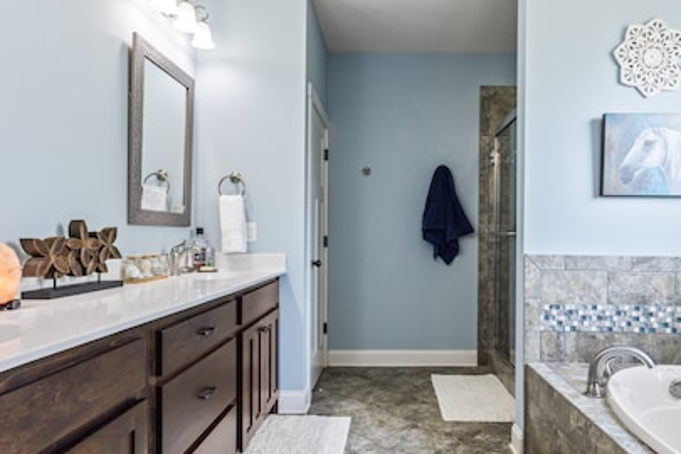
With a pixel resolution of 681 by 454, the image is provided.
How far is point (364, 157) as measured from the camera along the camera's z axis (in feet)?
12.2

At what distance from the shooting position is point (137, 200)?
6.98 ft

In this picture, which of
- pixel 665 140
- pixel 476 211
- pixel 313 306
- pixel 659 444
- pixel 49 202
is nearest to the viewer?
pixel 659 444

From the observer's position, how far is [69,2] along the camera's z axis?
1741 mm

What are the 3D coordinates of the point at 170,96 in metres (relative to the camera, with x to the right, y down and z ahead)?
(-0.86, -0.67, 2.43)

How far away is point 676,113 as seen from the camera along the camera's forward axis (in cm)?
195

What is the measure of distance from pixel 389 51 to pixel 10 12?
2760 millimetres

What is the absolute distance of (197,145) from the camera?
2752 mm

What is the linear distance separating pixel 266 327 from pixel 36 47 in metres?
1.47

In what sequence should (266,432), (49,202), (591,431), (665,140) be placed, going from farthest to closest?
(266,432)
(665,140)
(49,202)
(591,431)

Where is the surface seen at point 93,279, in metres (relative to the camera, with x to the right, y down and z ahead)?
(-0.93, 0.21, 1.80)

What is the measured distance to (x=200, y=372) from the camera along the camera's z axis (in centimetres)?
151

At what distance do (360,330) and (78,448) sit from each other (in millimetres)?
2867

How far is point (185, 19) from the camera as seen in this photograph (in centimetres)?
227

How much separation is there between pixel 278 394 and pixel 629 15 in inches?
107

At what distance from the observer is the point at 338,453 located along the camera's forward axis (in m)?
2.12

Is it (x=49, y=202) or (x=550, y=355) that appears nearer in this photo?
(x=49, y=202)

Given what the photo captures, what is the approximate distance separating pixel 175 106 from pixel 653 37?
240 cm

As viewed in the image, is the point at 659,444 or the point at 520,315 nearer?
the point at 659,444

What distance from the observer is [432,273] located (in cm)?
364

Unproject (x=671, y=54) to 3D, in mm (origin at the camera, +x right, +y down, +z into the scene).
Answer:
(1561, -806, 1972)

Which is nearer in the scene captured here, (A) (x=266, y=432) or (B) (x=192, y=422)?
(B) (x=192, y=422)

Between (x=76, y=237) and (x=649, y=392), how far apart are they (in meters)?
2.24
